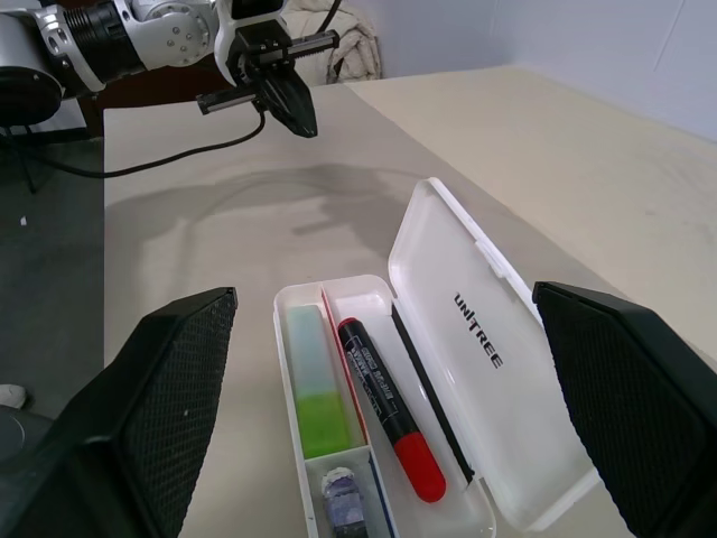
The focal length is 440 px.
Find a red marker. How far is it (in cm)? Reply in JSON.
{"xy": [415, 454], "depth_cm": 23.4}
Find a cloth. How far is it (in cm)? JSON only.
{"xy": [356, 62], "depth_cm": 137.2}
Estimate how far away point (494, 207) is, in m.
0.473
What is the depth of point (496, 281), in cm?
23.7
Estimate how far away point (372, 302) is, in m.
0.344
